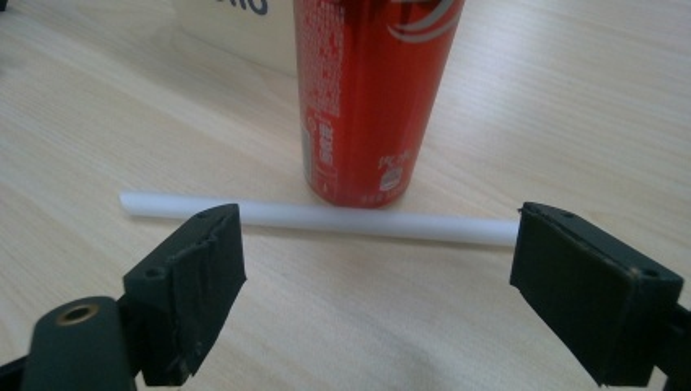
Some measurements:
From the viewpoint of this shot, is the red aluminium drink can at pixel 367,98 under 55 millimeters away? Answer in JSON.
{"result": false}
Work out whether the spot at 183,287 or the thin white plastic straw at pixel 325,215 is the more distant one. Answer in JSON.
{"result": "thin white plastic straw at pixel 325,215"}
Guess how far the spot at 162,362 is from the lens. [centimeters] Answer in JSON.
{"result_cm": 6.6}
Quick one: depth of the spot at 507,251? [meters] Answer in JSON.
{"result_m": 0.171}
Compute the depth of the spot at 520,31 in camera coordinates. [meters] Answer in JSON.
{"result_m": 0.296}
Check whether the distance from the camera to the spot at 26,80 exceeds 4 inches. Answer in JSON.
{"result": true}
